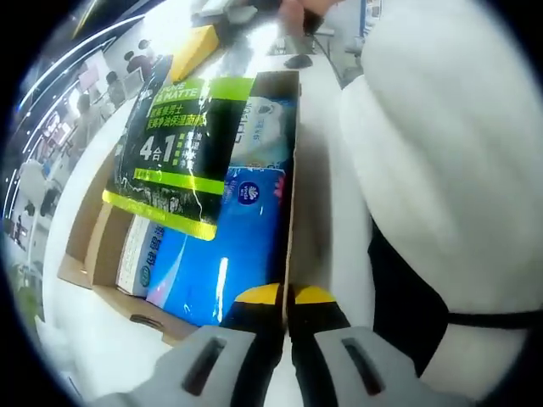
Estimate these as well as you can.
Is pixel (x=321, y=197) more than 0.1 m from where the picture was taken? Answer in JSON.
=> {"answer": true}
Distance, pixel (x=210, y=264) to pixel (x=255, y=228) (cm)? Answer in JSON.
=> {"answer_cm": 4.0}
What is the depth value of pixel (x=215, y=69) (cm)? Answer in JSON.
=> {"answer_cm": 8.2}
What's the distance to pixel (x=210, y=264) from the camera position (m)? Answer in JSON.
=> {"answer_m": 0.110}
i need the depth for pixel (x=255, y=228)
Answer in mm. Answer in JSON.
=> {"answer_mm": 122}
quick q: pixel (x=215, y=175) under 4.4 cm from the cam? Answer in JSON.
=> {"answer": false}
